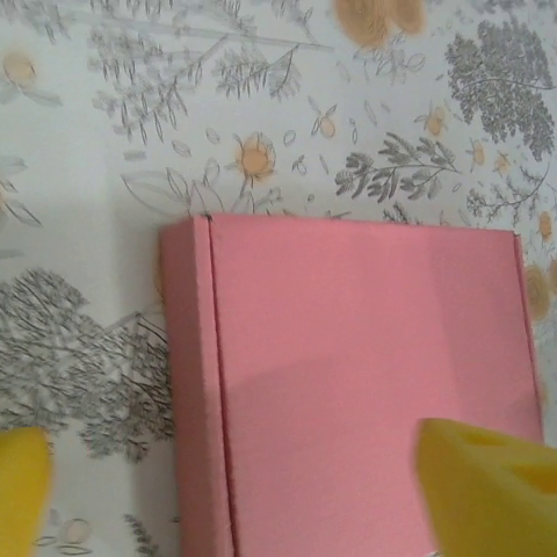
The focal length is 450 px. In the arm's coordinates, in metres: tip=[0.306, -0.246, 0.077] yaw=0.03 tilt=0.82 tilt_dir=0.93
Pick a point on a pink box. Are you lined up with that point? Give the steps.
Pink box: pixel (322, 335)
Spot straight below the gripper: (122, 413)
Gap right in the picture ≈ 0.063 m
Gap up in the picture ≈ 0.024 m
Picture right, in the arm's axes = (cos(yaw), sin(yaw)) = (cos(0.03), sin(0.03)) = (1.000, 0.030)
Picture up, in the arm's axes = (-sin(yaw), cos(yaw)) = (-0.030, 1.000)
Move = gap right × picture right + gap up × picture up = 0.063 × (1.000, 0.030) + 0.024 × (-0.030, 1.000) = (0.062, 0.026) m
Goal = tip + move = (0.306, -0.246) + (0.062, 0.026) = (0.368, -0.220) m
Length of the move = √(0.062² + 0.026²) = 0.067 m
Lined up (within 0.02 m)? 0.067 ≥ 0.02, so no
